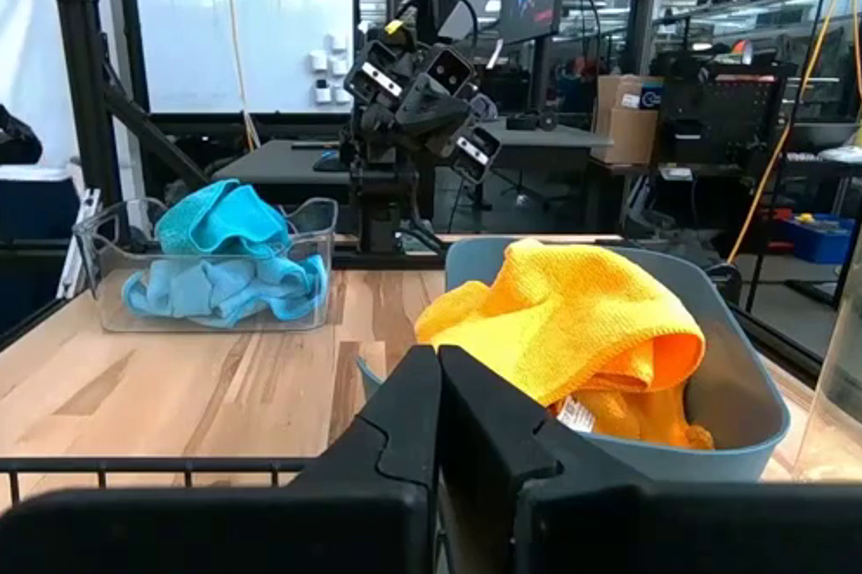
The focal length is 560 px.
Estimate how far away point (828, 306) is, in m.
3.05
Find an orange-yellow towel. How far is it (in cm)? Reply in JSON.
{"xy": [580, 326], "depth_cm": 29.5}
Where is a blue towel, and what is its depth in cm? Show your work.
Pixel: (222, 222)
Edge pixels: (164, 215), (283, 219)
Span in the image = √((283 − 164)² + (219 − 215)²) = 119 px
Physical span ≈ 12.0 cm
Distance = focal length × physical span / span in the image = 560 × 12.0 / 119 = 56.5 cm
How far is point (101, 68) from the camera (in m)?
0.69
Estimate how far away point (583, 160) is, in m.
1.13
